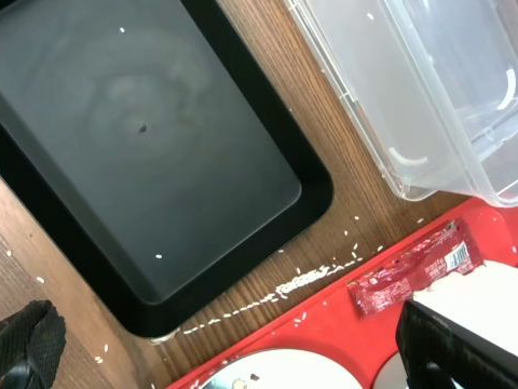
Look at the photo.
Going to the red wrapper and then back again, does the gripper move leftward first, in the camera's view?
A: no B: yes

A

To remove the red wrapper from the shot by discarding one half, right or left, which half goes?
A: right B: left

A

